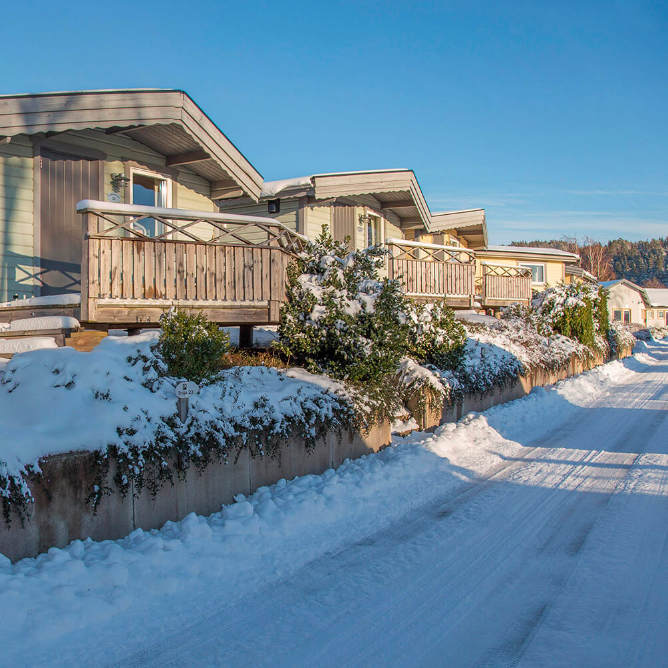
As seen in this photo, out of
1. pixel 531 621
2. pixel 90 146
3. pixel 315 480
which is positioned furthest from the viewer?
pixel 90 146

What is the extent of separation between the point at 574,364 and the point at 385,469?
43.2ft

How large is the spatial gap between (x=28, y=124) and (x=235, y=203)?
900cm

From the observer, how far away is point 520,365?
43.5ft

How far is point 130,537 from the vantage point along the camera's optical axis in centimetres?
469

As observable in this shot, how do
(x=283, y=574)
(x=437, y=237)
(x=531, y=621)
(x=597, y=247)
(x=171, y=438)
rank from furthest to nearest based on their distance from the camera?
(x=597, y=247)
(x=437, y=237)
(x=171, y=438)
(x=283, y=574)
(x=531, y=621)

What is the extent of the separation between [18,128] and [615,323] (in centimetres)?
3125

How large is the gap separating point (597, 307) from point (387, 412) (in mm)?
17885

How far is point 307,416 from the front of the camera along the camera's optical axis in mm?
6699

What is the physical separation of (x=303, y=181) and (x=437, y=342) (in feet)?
24.4

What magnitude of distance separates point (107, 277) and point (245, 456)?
3.48 meters

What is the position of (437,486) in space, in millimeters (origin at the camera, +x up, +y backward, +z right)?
(-1791, -6566, 1214)

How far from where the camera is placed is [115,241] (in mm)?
7711

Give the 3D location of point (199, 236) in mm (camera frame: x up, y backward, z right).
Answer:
(2273, -13055, -3143)

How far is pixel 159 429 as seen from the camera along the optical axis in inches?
203

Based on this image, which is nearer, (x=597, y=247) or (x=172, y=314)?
(x=172, y=314)

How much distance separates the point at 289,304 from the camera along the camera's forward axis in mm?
8531

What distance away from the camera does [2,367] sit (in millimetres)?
6117

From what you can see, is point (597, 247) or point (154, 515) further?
point (597, 247)

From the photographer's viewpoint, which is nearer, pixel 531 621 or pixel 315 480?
pixel 531 621

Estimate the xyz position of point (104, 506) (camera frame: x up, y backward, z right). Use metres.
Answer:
(-1.42, -4.61, -1.89)

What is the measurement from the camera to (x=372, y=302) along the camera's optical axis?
322 inches

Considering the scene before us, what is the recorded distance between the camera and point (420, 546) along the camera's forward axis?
4.86m
